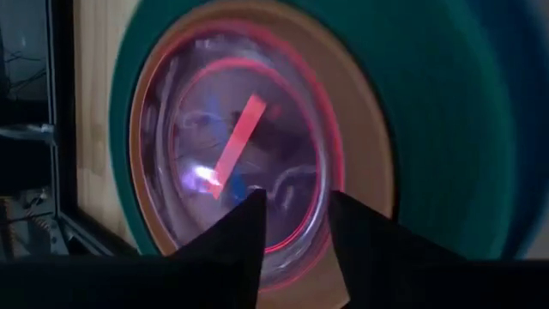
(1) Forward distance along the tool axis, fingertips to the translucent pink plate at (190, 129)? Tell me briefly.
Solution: 0.080 metres in the pointing direction.
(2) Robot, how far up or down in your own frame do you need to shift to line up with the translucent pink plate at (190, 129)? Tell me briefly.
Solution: Should be 0.011 metres up.
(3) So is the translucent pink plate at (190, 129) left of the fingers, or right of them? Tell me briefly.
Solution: From what I can see, left.
